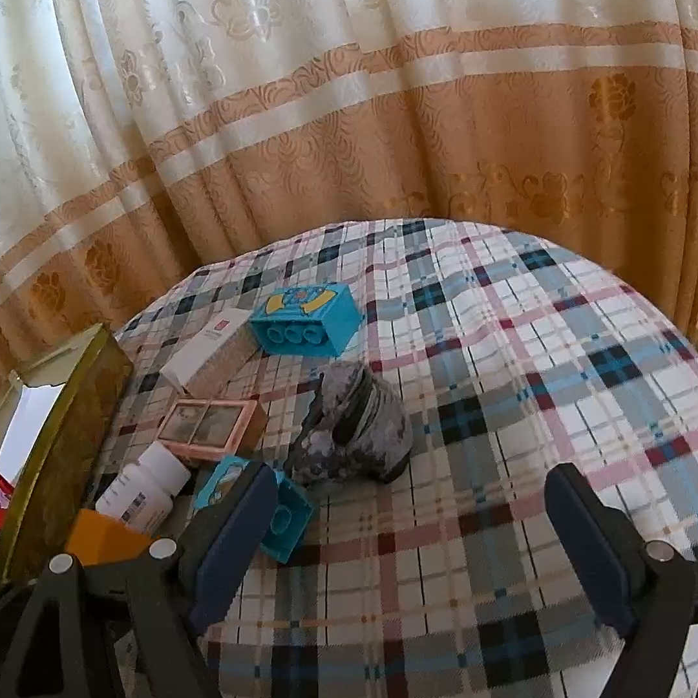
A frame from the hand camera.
Can I get the width of the grey toy?
A) 0.086 m B) 0.050 m
Answer: B
Width across the blue block at pixel (x=316, y=320), please.
A) 0.254 m B) 0.145 m C) 0.083 m D) 0.048 m
Answer: D
How far does the grey toy lie from the point of view of this shot?
A) 0.160 m B) 0.081 m
Answer: A
